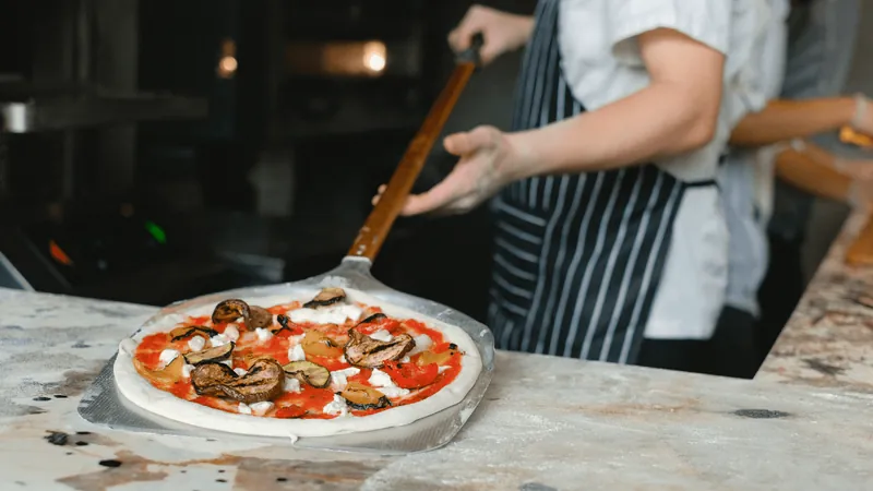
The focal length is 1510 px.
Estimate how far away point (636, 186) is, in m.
1.90
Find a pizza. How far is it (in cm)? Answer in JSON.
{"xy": [297, 367], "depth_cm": 126.5}
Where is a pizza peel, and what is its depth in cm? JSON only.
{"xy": [341, 277], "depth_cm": 148.4}
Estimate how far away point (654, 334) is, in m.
1.93
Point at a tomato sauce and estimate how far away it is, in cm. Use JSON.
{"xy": [331, 361], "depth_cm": 132.0}
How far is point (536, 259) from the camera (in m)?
2.01
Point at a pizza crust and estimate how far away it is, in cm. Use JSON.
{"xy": [293, 426], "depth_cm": 117.0}
